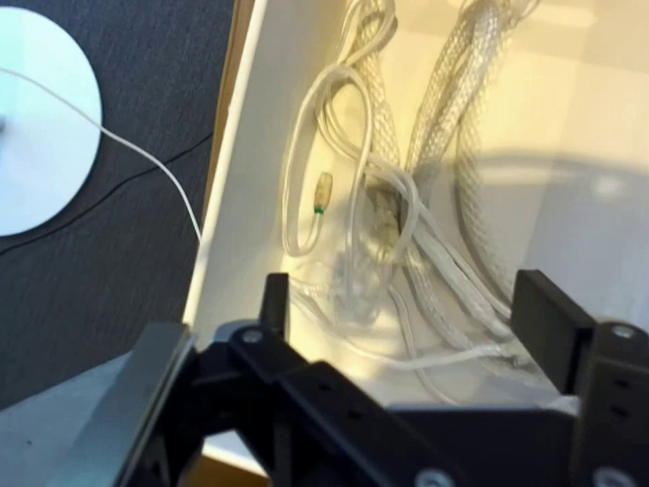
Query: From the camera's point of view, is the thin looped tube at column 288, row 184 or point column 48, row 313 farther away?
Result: point column 48, row 313
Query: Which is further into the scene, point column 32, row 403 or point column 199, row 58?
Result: point column 199, row 58
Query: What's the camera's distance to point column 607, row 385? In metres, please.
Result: 0.092 metres
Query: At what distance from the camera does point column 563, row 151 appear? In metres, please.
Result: 0.371 metres
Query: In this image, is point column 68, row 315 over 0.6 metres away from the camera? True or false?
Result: true
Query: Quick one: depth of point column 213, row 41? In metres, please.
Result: 1.137 metres
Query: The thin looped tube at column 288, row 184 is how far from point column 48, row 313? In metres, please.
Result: 1.052 metres
